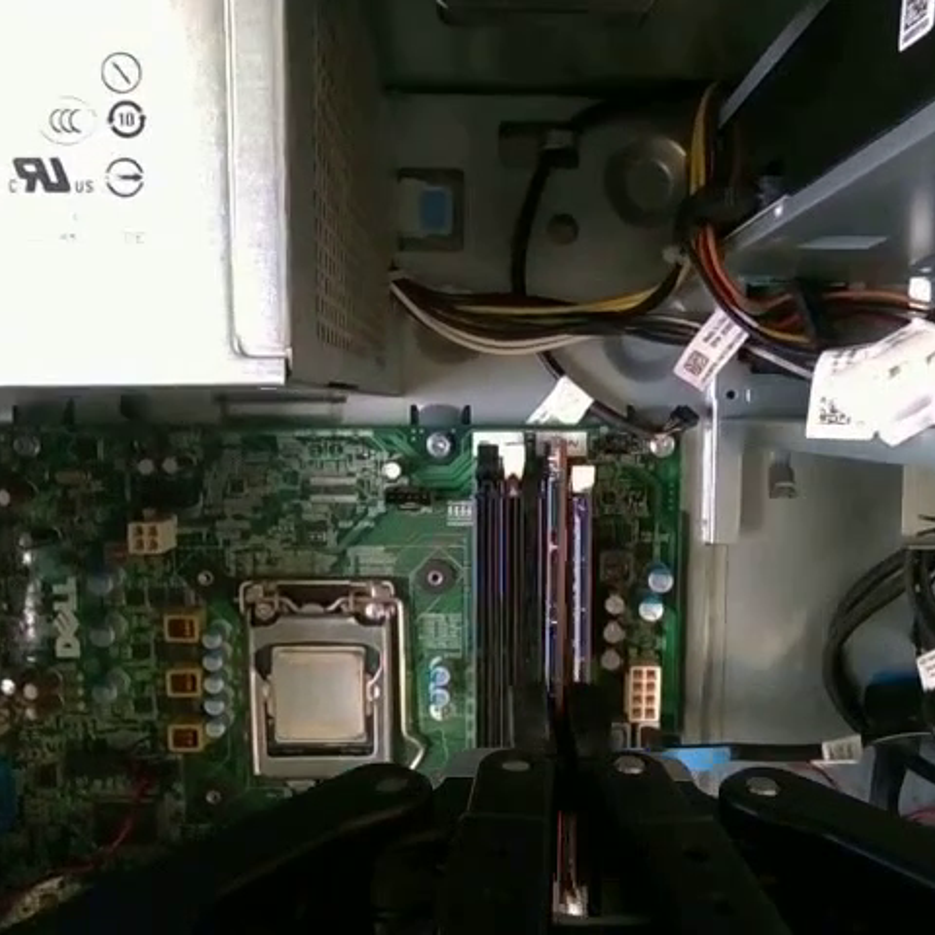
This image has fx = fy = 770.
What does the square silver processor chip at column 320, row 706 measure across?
0.030 m
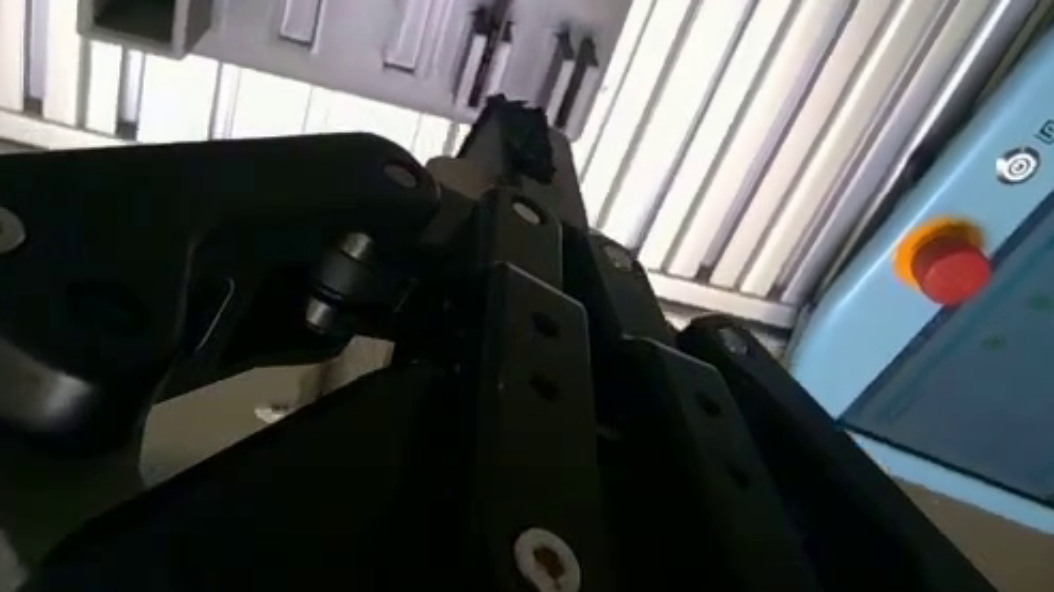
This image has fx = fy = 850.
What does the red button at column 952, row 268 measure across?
0.028 m
